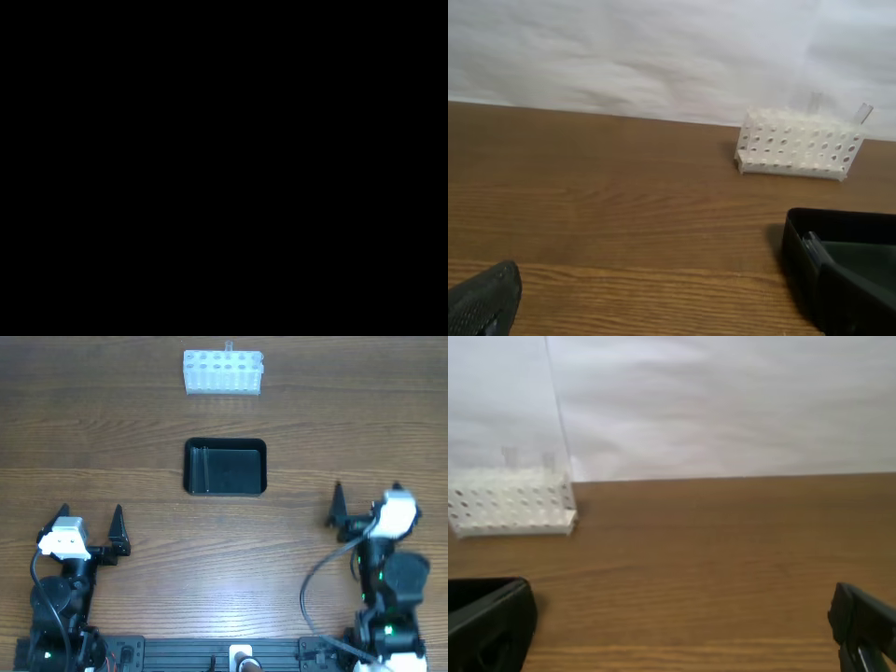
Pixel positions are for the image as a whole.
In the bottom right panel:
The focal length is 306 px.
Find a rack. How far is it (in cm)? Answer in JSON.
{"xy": [507, 503], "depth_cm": 44.6}
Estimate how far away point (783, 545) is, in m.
0.45
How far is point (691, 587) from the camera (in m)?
0.38
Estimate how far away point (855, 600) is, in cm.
8.2
